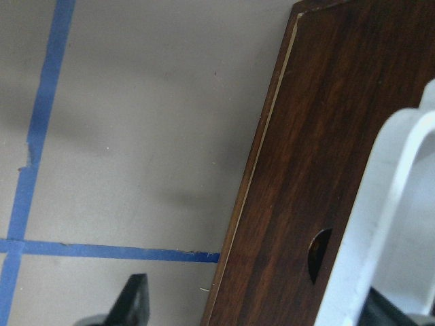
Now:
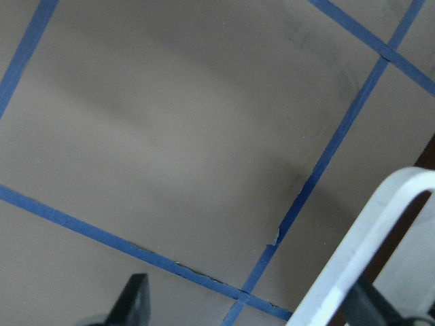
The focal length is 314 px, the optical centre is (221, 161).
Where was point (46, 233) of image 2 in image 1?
out of view
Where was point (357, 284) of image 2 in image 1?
on the gripper
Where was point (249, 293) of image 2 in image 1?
[21, 238]
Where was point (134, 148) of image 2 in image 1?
out of view
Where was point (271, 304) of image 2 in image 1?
[63, 243]
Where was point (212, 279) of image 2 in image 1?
out of view
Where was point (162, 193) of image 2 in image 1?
out of view
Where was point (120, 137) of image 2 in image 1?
out of view
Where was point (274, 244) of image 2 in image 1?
[28, 165]
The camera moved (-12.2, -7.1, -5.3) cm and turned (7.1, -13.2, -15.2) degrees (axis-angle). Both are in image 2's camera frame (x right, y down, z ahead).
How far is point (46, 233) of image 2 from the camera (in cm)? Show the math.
Same point in image 1: out of view, so can't triangulate
Depth by eye ≈ 24.2 cm
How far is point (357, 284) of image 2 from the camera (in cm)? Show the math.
Same point in image 1: it moves with the camera, so can't triangulate
Depth by eye ≈ 13.1 cm
